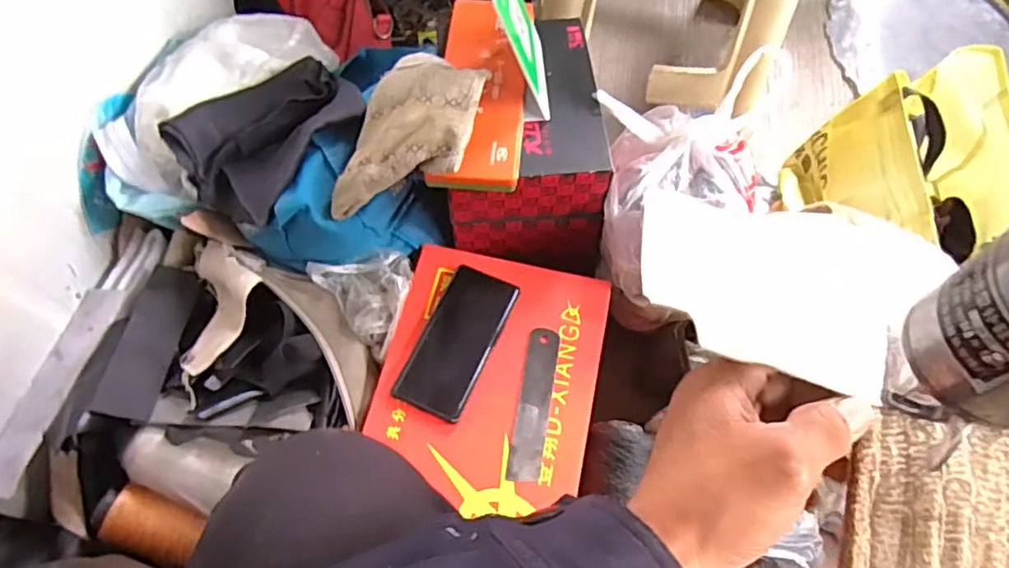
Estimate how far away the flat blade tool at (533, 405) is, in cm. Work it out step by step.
Opposite edges: (546, 329), (521, 482)
Actual span across the view ≈ 16.0 cm
Apparent span = √((546 - 521)² + (482 - 329)²) = 155 px
Focal length ≈ 620 px
Depth = focal length × actual span / apparent span = 620 × 16.0 / 155 = 64.0 cm
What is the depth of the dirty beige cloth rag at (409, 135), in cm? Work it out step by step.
Opposite edges: (412, 53), (347, 217)
Actual span across the view ≈ 17.1 cm
Apparent span = √((412 - 347)² + (217 - 53)²) = 176 px
Depth = focal length × actual span / apparent span = 620 × 17.1 / 176 = 60.2 cm
